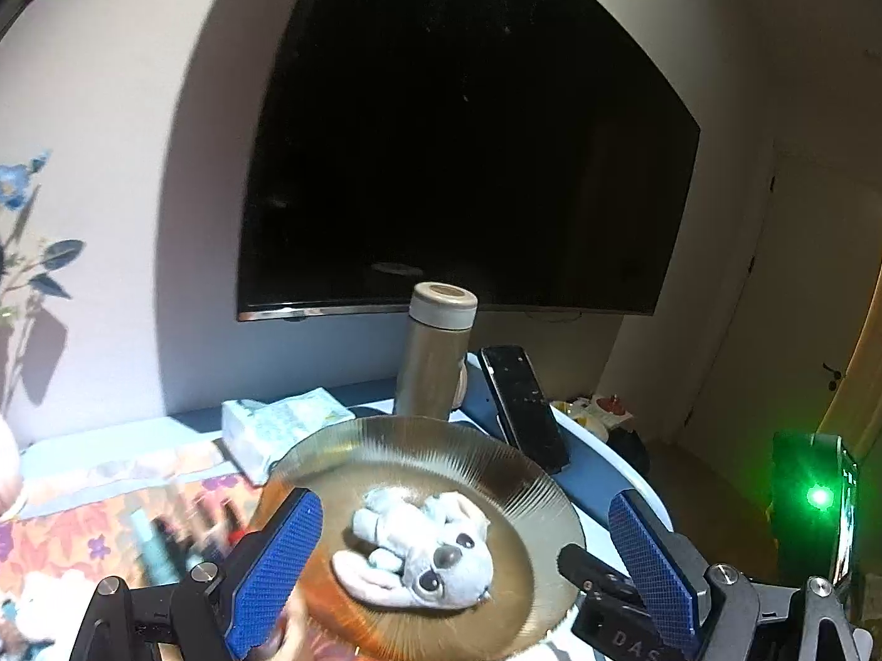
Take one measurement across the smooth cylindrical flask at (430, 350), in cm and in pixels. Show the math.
Actual size ≈ 6.7 cm
Edge pixels: (404, 347), (466, 356)
Size in the image = √((466 - 404)² + (356 - 347)²) = 63 px
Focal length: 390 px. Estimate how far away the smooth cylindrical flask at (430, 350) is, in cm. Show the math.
Distance from the camera = focal length · actual size / size in the image = 390 · 6.7 / 63 = 41.5 cm
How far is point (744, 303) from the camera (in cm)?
178.5
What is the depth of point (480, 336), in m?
0.709
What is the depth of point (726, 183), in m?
1.181
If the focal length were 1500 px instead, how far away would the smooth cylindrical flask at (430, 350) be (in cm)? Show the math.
Distance from the camera = focal length · actual size / size in the image = 1500 · 6.7 / 63 = 159.5 cm
